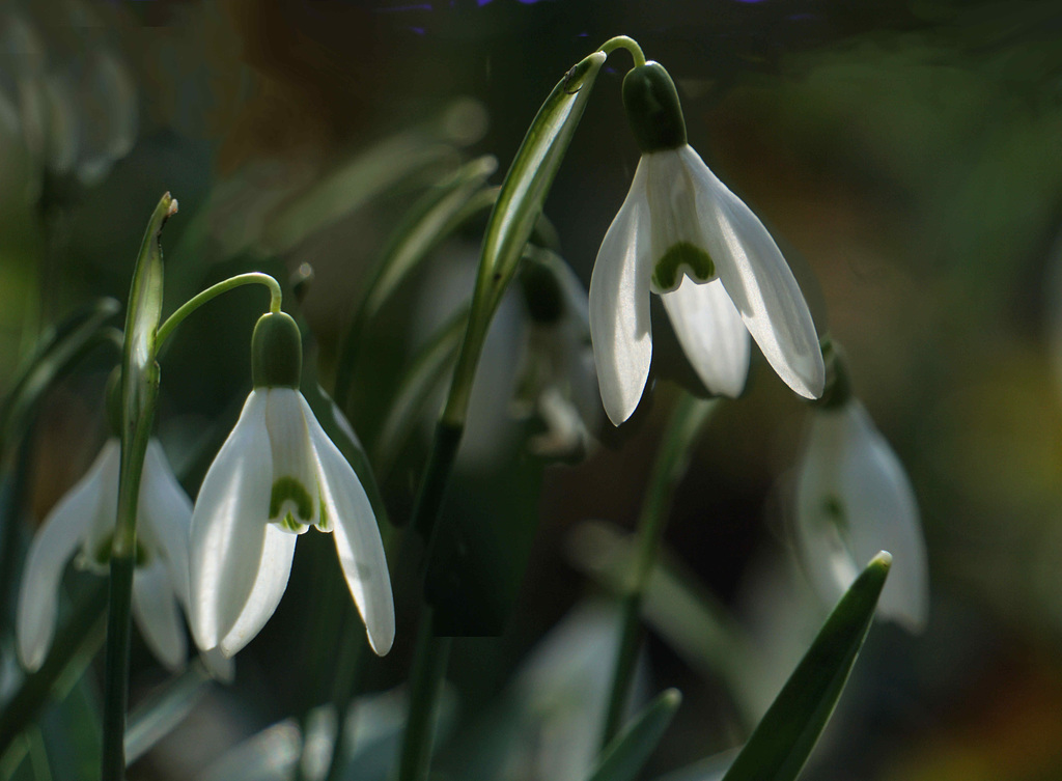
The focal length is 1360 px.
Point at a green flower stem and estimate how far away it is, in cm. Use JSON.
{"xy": [649, 544], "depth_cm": 14.8}
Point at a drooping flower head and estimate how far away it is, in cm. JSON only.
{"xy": [692, 269], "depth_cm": 10.4}
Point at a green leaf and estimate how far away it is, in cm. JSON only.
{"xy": [521, 214], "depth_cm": 10.4}
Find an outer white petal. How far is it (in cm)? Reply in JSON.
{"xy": [623, 304], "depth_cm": 10.3}
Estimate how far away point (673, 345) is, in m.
0.120
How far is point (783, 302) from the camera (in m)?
0.100
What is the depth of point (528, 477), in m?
0.127
